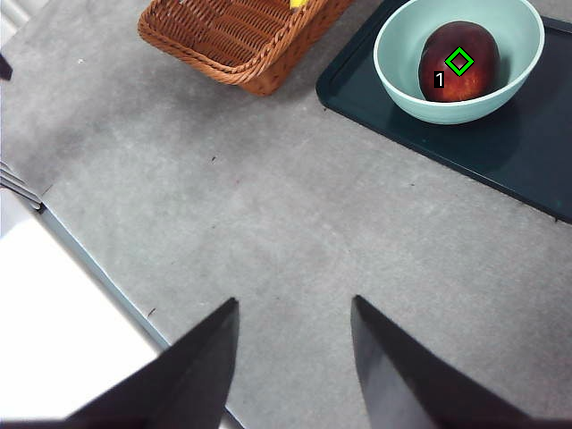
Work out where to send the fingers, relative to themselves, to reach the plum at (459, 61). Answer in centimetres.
Right: 12.2 cm, up: 6.9 cm and forward: 21.5 cm.
